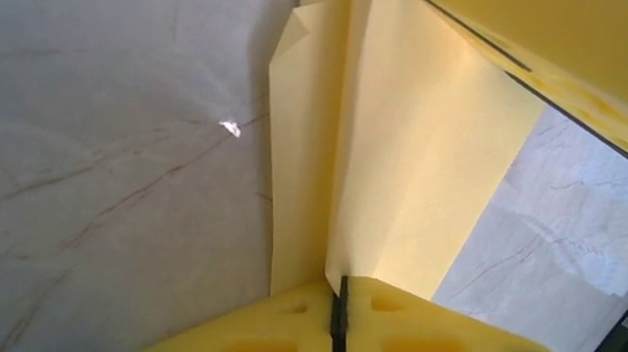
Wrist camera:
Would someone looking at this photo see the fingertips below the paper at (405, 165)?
yes
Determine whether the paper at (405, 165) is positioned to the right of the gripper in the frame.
yes
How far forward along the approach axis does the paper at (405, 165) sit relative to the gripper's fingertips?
roughly 1 cm
